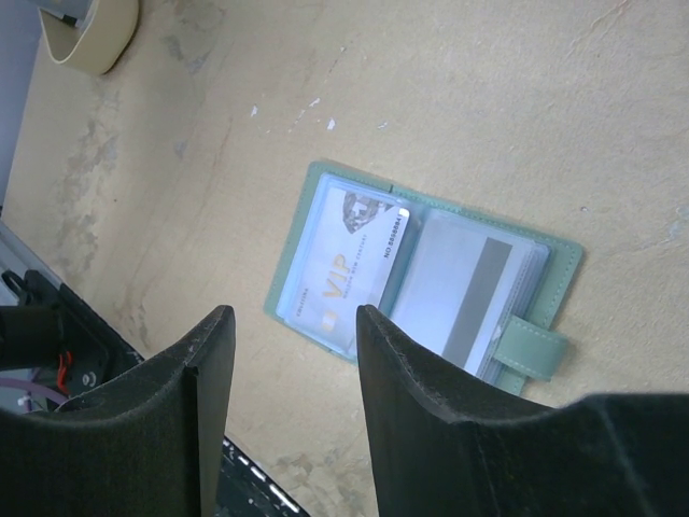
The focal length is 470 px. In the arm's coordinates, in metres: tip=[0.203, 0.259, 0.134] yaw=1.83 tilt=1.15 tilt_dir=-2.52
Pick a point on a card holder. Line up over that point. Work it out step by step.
Card holder: at (530, 347)
Going straight down, the gripper lands at: (429, 318)
Gap right in the picture ≈ 0.046 m
Gap up in the picture ≈ -0.013 m
Picture right, in the arm's axes = (cos(yaw), sin(yaw)) = (cos(1.83), sin(1.83)) = (-0.256, 0.967)
Picture up, in the arm's axes = (-sin(yaw), cos(yaw)) = (-0.967, -0.256)
Move = gap right × picture right + gap up × picture up = 0.046 × (-0.256, 0.967) + (-0.013) × (-0.967, -0.256) = (0.001, 0.048) m
New position = tip + move = (0.203, 0.259) + (0.001, 0.048) = (0.204, 0.307) m
Distance to move = √(0.001² + 0.048²) = 0.048 m
Already lined up (within 0.02 m)? 0.048 ≥ 0.02, so no
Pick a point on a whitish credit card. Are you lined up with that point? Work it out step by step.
Whitish credit card: at (362, 223)
Going straight down, the gripper lands at: (429, 318)
Gap right in the picture ≈ -0.038 m
Gap up in the picture ≈ 0.053 m
Picture right, in the arm's axes = (cos(yaw), sin(yaw)) = (cos(1.83), sin(1.83)) = (-0.256, 0.967)
Picture up, in the arm's axes = (-sin(yaw), cos(yaw)) = (-0.967, -0.256)
Move = gap right × picture right + gap up × picture up = -0.038 × (-0.256, 0.967) + 0.053 × (-0.967, -0.256) = (-0.042, -0.050) m
New position = tip + move = (0.203, 0.259) + (-0.042, -0.050) = (0.161, 0.209) m
Distance to move = √((-0.042)² + (-0.050)²) = 0.065 m
Lined up (within 0.02 m)? 0.065 ≥ 0.02, so no
